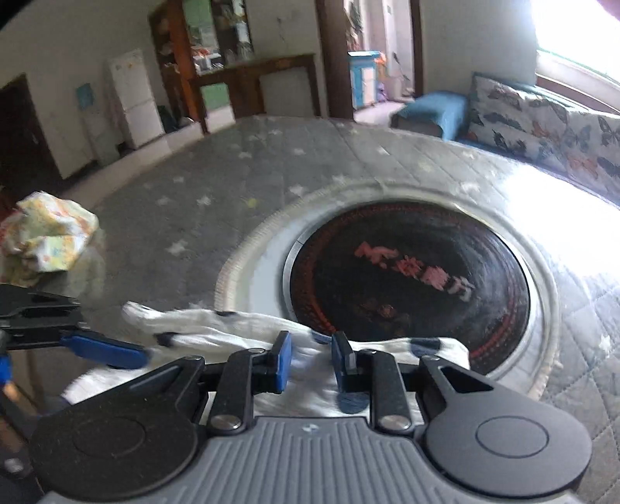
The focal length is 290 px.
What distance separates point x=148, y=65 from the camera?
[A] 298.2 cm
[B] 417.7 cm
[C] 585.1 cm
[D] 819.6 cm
[A] 298.2 cm
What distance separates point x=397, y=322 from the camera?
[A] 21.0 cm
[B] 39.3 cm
[A] 21.0 cm
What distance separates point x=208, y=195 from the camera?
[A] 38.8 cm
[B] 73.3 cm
[A] 38.8 cm
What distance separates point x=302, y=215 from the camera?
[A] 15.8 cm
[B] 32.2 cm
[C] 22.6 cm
[B] 32.2 cm
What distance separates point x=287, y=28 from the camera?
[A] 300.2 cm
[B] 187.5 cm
[B] 187.5 cm
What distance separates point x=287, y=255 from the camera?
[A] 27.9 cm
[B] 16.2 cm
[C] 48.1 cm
[A] 27.9 cm
